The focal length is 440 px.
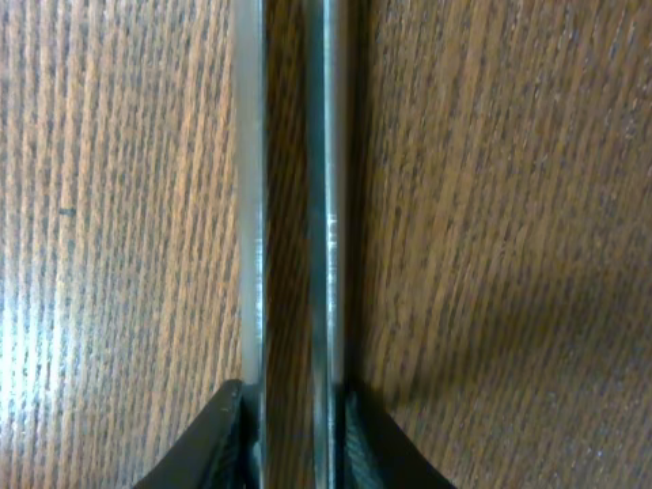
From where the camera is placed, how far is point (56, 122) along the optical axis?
0.257ft

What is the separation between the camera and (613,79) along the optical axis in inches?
3.26

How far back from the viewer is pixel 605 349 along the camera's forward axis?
3.86 inches

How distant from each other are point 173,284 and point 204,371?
0.021m

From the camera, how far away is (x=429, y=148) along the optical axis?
0.084m

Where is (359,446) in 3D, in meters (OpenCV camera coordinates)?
(0.005, 0.032, 0.071)

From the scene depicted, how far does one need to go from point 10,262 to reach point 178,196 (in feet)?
0.124

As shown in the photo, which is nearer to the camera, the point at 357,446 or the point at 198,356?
the point at 357,446

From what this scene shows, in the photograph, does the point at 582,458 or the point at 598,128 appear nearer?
the point at 598,128

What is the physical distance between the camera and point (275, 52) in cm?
7.7

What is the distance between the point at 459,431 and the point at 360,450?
0.137 feet

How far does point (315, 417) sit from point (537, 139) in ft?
0.238

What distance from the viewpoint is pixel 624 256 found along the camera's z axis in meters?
0.092

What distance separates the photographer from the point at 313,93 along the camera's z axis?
3.13 inches

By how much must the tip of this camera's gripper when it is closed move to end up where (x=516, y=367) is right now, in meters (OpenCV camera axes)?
(0.049, -0.007, 0.003)

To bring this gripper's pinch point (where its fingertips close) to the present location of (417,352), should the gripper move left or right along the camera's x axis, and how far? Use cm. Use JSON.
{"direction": "right", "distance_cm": 2.7}

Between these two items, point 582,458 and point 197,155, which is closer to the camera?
point 197,155

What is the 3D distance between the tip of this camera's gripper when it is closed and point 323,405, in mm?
7

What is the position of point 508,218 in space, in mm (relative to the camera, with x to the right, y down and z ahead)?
(36, -5, 89)

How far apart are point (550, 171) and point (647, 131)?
0.73 inches

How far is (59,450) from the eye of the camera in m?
0.098

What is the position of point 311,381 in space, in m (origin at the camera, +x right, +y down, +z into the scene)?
(-0.003, 0.030, 0.096)

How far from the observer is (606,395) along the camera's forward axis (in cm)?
10.1
